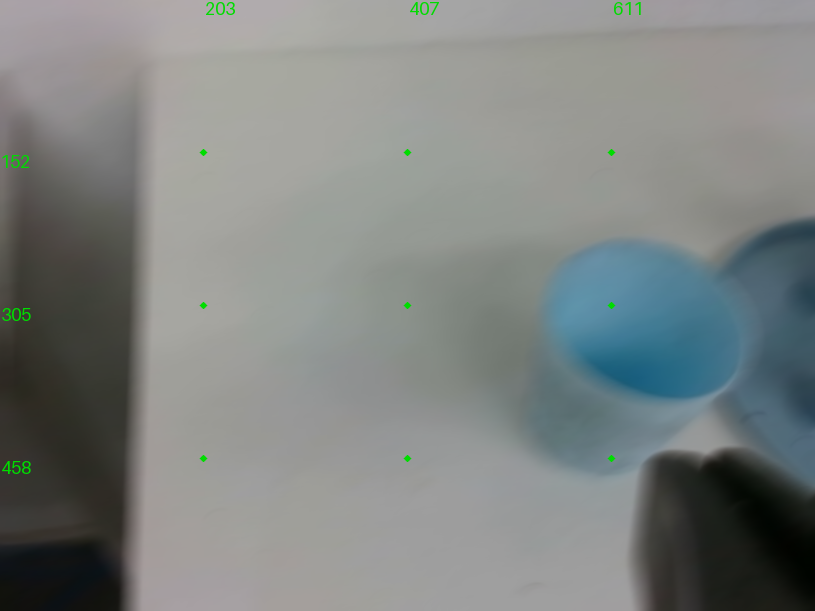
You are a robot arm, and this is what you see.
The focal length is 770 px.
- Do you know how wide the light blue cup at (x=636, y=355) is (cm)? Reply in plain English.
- I'd put it at 7.7cm.
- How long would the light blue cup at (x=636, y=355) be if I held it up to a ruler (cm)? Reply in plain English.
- 10.9cm end to end.
